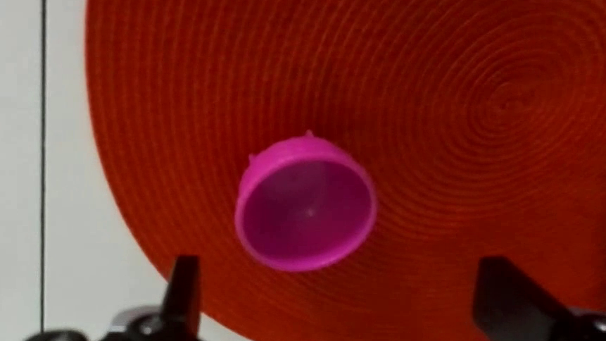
The pink bowl measures 6 cm across.
The red mat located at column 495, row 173 is at a depth of 25 cm.
